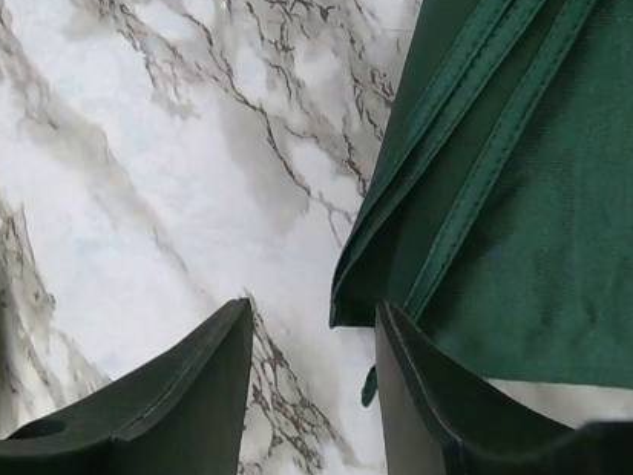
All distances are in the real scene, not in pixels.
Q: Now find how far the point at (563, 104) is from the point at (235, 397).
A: ~12.9 cm
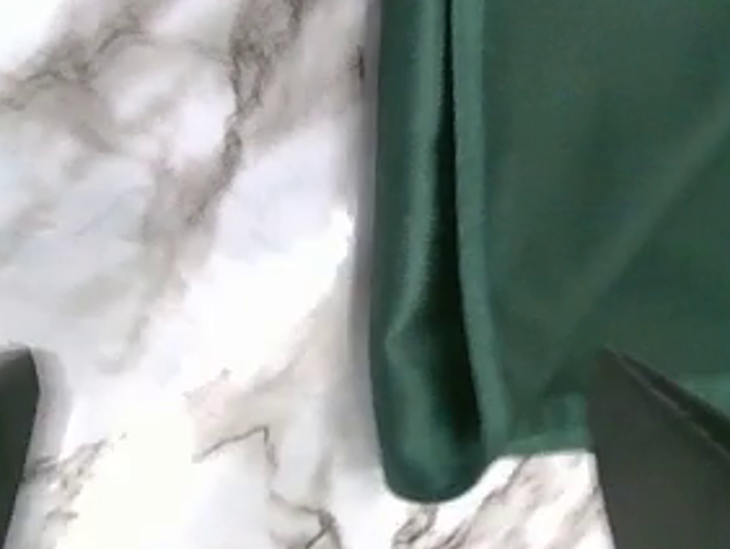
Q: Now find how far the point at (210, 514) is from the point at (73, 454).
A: ~3.5 cm
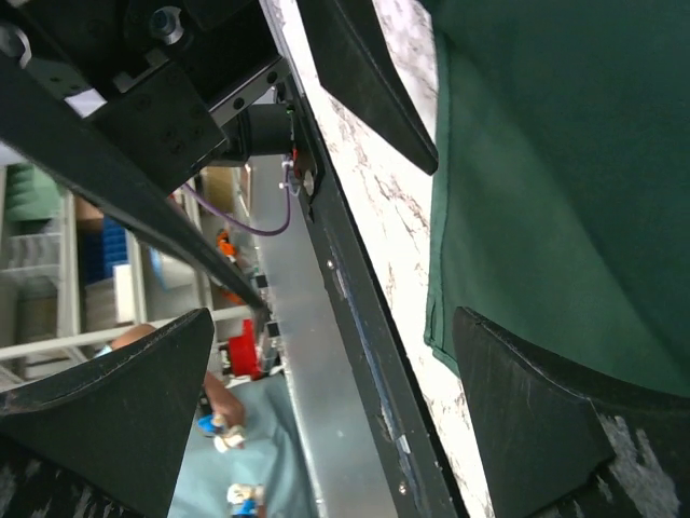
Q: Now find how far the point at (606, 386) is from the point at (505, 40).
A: ~17.0 cm
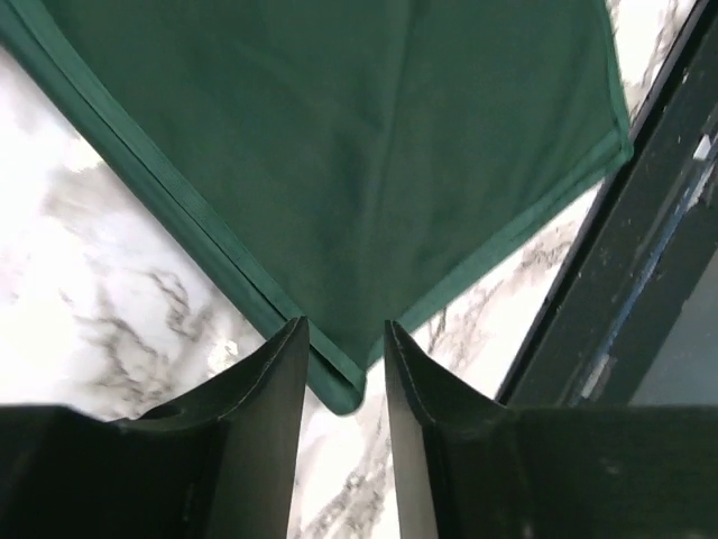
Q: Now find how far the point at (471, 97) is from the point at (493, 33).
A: ~3.0 cm
